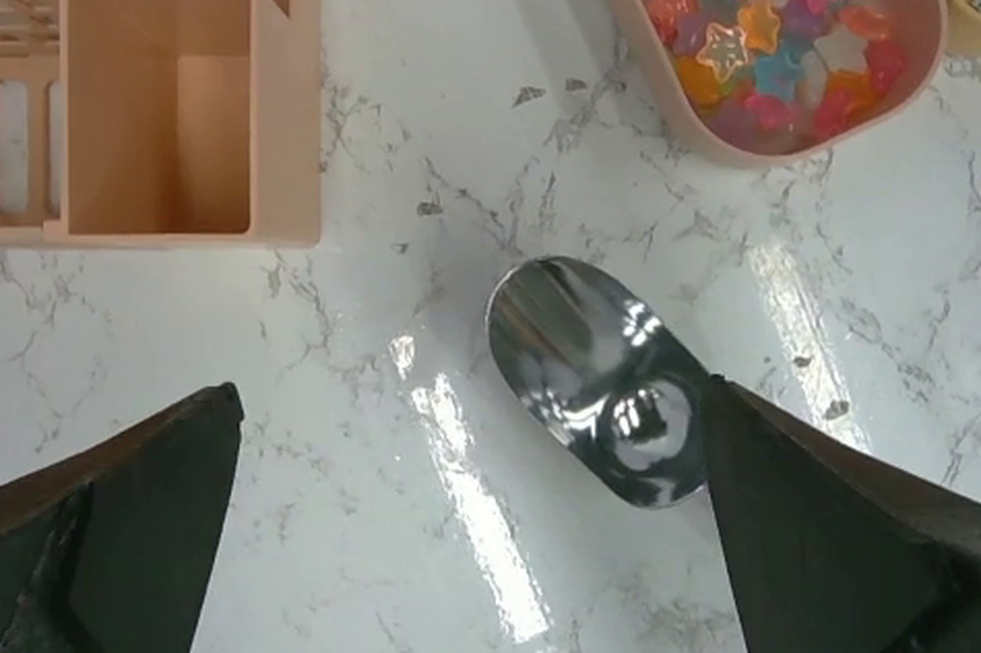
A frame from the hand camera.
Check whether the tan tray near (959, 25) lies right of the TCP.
yes
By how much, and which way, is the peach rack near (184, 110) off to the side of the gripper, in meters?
left by 0.121 m
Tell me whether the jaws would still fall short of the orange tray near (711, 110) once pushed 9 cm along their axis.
yes
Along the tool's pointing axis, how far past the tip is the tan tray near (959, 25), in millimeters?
188 mm
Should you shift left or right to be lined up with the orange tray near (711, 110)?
right
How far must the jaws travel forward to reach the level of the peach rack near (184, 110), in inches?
7.8 in
